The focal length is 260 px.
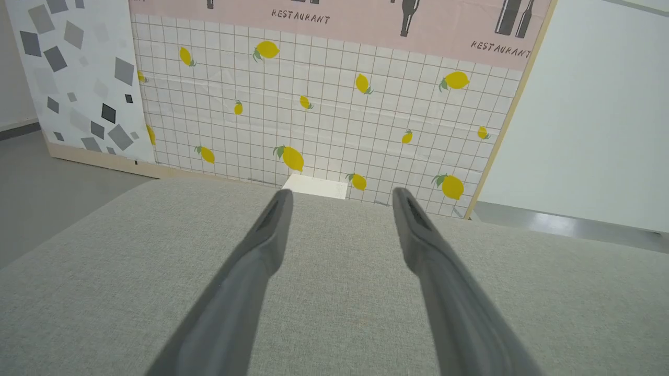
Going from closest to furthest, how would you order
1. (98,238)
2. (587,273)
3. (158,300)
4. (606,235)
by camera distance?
(158,300)
(98,238)
(587,273)
(606,235)

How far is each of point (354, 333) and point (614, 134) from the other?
1299 mm

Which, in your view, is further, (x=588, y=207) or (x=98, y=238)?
(x=588, y=207)

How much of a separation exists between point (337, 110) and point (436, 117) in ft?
1.038

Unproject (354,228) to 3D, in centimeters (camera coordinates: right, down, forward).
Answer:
(3.1, 7.2, 36.9)

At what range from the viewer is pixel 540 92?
0.900 m

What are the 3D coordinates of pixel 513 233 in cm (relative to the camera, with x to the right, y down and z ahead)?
(29.9, 9.0, 41.8)

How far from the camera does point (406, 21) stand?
71.9cm

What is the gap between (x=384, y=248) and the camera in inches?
13.23

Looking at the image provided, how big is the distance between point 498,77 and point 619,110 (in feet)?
1.895

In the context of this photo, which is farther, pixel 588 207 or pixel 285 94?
pixel 588 207

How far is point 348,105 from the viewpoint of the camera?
0.838 meters

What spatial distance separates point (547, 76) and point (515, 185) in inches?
16.94

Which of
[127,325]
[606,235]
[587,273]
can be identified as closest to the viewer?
[127,325]

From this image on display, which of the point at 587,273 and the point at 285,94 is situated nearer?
the point at 587,273

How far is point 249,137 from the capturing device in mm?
935

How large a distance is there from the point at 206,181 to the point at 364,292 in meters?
0.345

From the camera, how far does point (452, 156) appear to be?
0.864m

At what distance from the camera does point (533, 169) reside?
3.357ft

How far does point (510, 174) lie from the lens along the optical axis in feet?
3.423

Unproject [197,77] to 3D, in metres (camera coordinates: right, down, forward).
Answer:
(-0.456, -0.344, 0.858)

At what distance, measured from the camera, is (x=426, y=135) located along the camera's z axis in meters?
0.847

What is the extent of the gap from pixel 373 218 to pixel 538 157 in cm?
97.3
